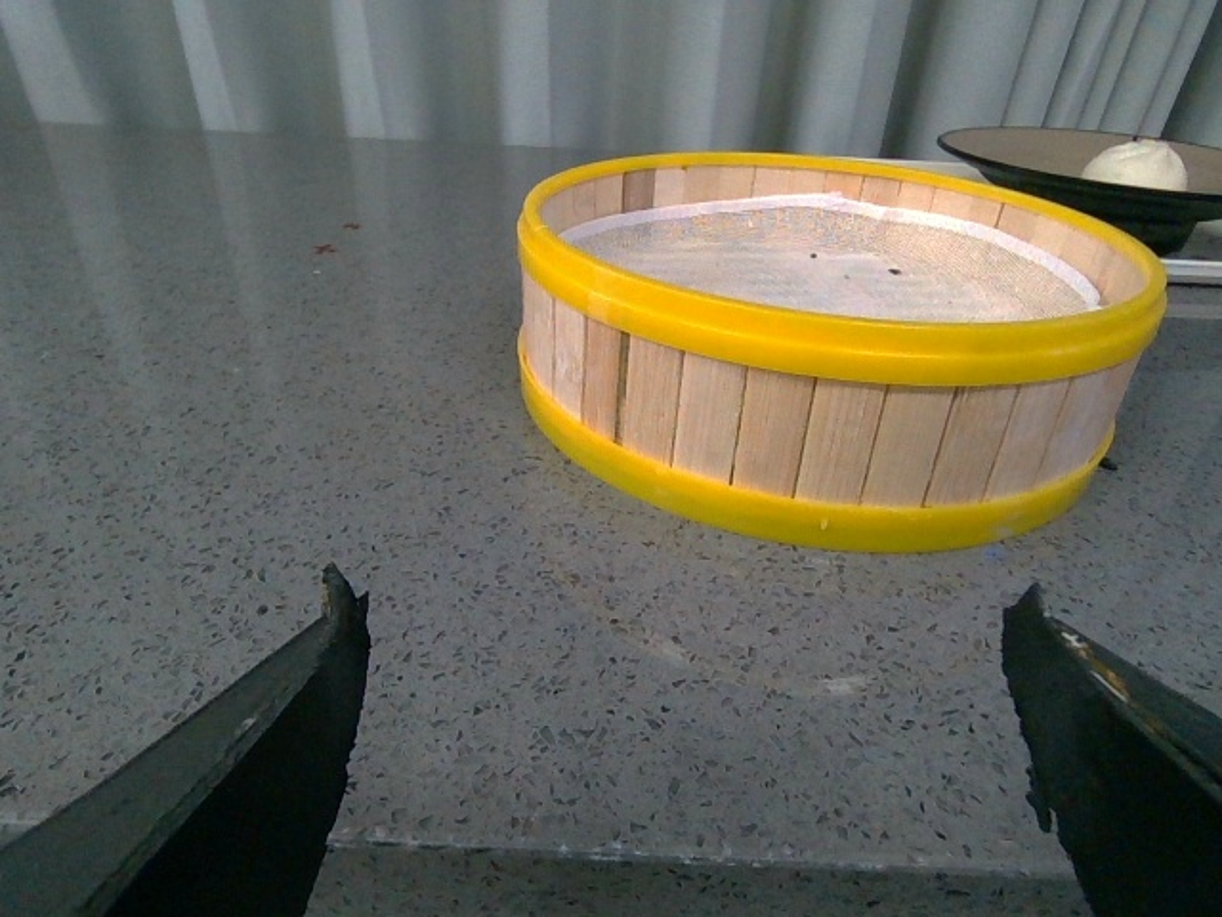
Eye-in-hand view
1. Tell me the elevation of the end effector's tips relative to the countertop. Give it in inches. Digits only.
2.4
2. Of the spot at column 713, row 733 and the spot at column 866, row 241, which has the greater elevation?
spot at column 866, row 241
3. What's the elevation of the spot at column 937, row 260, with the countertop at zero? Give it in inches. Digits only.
1.4
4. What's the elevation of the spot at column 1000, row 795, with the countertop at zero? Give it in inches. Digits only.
0.0
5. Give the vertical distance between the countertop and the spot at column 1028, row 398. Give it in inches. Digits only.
1.9
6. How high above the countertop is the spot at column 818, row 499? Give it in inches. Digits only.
0.7
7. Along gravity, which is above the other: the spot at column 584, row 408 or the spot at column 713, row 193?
spot at column 713, row 193
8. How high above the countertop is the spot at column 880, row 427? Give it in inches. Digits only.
1.6
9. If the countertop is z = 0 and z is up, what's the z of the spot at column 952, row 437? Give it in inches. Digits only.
1.5
